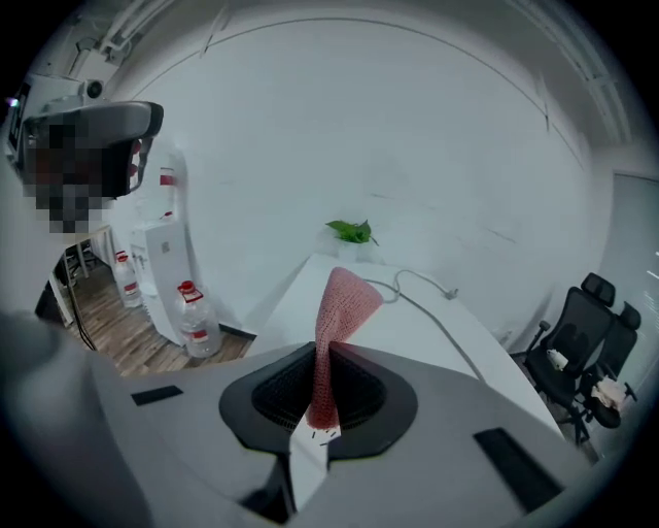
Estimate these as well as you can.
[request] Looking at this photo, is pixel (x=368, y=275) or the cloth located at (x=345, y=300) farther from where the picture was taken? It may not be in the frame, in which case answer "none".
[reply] Pixel (x=368, y=275).
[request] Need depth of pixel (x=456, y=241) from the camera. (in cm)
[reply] 66.9 cm.
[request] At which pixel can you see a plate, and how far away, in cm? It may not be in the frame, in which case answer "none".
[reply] none
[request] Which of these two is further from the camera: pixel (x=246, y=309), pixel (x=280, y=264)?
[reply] Pixel (x=246, y=309).
